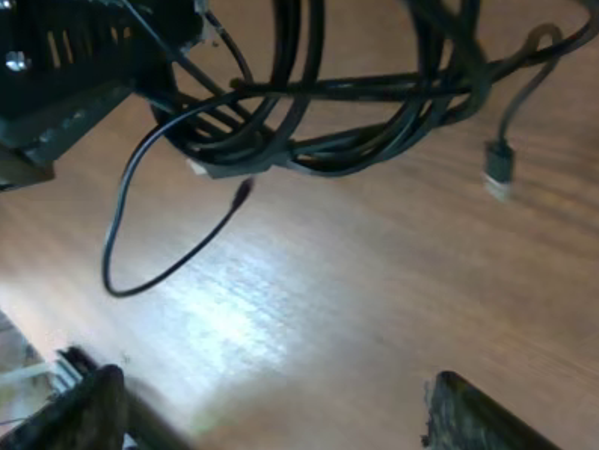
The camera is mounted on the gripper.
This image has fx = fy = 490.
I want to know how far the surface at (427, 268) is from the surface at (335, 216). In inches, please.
approx. 2.8 inches
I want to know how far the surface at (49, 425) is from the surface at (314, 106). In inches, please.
approx. 11.7 inches
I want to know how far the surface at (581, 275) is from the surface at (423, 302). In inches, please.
approx. 3.4 inches
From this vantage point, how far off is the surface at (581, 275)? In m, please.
approx. 0.248 metres
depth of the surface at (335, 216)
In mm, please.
approx. 336 millimetres
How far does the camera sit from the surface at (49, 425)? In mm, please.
approx. 67 millimetres
